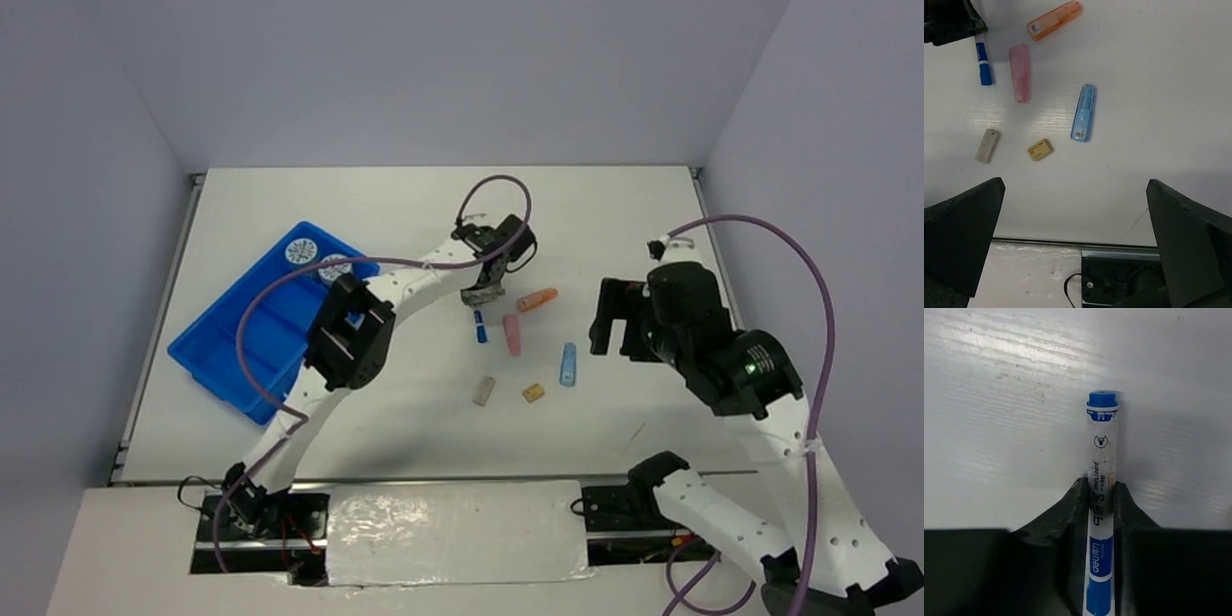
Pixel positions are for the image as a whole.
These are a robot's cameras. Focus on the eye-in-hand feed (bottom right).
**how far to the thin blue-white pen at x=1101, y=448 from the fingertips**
32 mm away.

